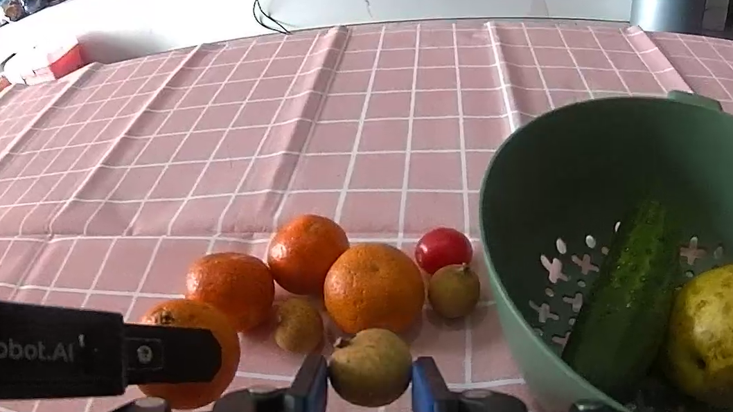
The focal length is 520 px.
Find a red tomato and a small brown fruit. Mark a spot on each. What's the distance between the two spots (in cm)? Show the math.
Red tomato: pixel (444, 248), depth ~ 26.2 cm
Small brown fruit: pixel (369, 367), depth ~ 13.0 cm
Offset across the image ~ 4.8 cm
Depth offset = 26.2 - 13.0 = 13.2 cm
Straight-line distance = sqrt(offset across the image**2 + depth offset**2) = sqrt(4.8**2 + 13.2**2) = 14.0 cm
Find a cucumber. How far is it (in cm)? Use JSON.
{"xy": [624, 290], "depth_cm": 18.2}
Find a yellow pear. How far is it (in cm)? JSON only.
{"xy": [727, 333], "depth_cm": 16.2}
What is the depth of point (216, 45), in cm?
56.8
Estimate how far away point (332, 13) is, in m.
1.614
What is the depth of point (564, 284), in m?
0.257
